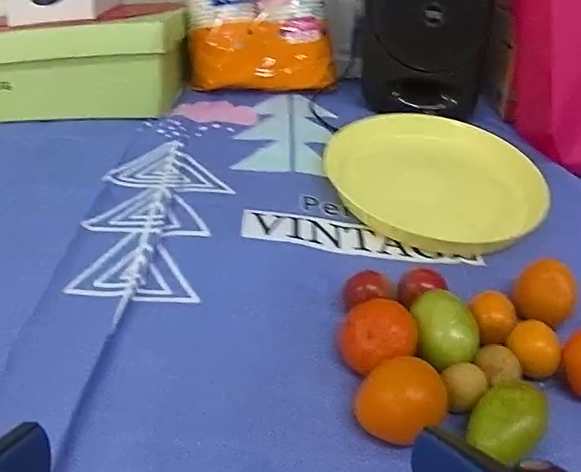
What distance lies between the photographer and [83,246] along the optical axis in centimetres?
35.7

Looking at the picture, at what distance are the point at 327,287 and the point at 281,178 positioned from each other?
0.131 metres

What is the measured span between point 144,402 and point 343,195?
0.213 meters

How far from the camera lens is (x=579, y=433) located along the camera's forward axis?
261mm

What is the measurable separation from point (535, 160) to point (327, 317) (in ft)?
0.973

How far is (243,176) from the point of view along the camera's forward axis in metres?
0.452

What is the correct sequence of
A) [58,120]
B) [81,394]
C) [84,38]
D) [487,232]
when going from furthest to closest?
[58,120]
[84,38]
[487,232]
[81,394]

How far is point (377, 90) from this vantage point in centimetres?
55.3

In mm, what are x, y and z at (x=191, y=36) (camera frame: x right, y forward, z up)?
(-98, 552, 208)

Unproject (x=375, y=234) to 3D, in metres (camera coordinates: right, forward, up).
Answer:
(0.062, 0.407, 0.002)

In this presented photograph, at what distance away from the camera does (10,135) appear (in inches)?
19.12

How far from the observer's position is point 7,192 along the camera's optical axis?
40.4cm

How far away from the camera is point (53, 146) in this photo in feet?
1.532

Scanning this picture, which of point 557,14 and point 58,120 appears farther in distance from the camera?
point 58,120

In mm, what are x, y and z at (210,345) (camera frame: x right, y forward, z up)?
(-43, 302, -60)

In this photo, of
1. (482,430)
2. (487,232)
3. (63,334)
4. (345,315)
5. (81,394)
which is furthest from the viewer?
(487,232)

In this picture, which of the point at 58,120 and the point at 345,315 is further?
the point at 58,120

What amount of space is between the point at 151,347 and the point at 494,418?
7.16 inches

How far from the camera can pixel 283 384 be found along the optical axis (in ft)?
0.932

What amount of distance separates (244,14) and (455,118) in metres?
0.236

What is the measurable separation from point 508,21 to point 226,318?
44.9 centimetres

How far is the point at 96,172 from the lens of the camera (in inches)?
17.04

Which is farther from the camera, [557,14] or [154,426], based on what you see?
[557,14]
